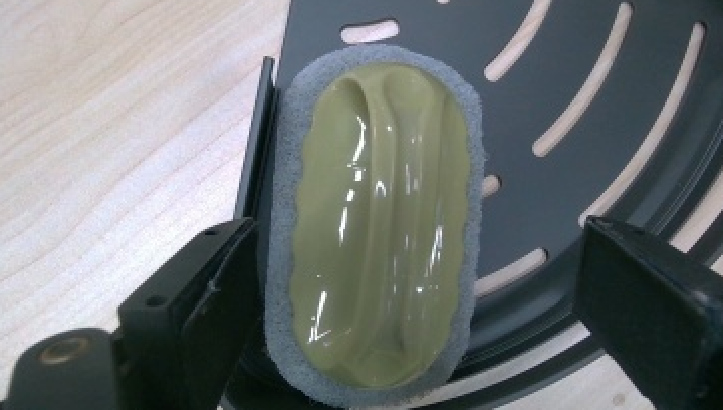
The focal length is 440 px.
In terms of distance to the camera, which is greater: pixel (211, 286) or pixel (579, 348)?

pixel (579, 348)

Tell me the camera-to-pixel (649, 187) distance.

20.2 cm

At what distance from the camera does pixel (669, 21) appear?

20.5 cm

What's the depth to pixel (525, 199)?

19.5 cm

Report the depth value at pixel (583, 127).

19.9 cm

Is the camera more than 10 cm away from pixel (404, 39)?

yes

